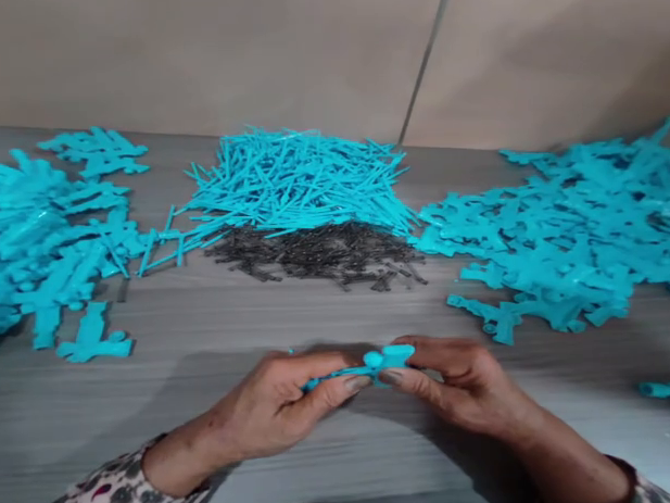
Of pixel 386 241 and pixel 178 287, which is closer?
pixel 178 287

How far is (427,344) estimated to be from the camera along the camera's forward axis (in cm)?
22.4

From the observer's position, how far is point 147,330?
0.328 meters

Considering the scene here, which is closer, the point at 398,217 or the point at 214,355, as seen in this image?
the point at 214,355

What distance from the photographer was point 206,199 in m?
0.454

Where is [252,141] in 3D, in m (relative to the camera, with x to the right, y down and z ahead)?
(-0.115, -0.203, 0.507)

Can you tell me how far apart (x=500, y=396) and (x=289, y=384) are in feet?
0.443

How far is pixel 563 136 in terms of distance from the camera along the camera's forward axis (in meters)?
0.571

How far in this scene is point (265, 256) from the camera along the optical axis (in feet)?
1.303

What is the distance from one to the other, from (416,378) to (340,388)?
0.050 meters

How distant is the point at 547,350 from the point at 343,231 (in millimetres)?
280

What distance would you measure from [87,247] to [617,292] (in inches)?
23.25

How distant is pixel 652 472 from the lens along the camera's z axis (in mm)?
256

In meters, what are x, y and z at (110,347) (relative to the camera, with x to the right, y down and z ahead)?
(-0.210, 0.119, 0.314)

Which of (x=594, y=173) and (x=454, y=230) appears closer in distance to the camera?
(x=454, y=230)

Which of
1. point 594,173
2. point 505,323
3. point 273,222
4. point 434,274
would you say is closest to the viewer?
point 505,323

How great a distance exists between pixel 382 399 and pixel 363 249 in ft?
0.704

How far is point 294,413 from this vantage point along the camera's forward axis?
0.635 feet

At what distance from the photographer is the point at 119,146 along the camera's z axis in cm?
52.6

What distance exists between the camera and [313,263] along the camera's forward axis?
1.286ft

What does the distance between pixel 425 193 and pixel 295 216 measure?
27.8 cm

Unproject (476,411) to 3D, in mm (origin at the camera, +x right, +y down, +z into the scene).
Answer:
(90, 134, 199)

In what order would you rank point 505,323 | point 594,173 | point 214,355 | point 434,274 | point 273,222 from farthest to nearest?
point 594,173 → point 273,222 → point 434,274 → point 505,323 → point 214,355
